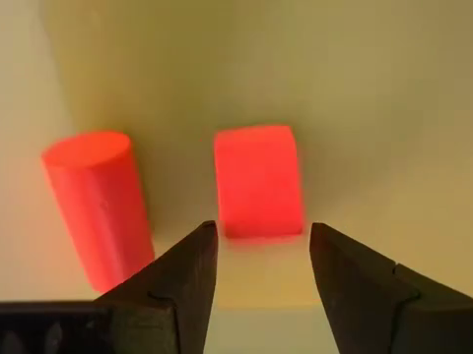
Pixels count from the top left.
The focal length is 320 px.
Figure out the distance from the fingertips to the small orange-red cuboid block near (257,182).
Approx. 20 millimeters
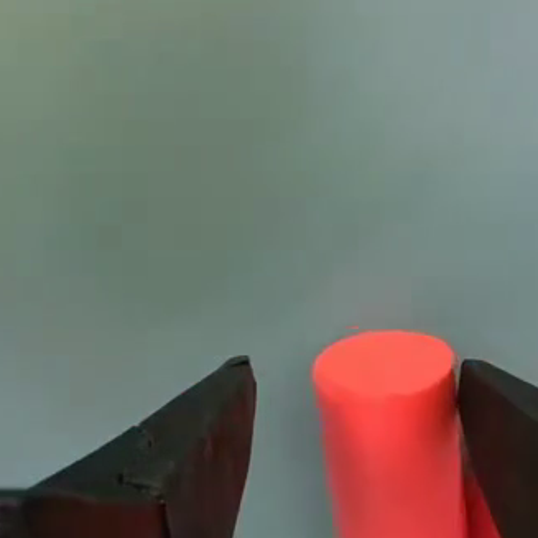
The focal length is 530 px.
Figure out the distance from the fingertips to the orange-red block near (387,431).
Approx. 14 millimeters
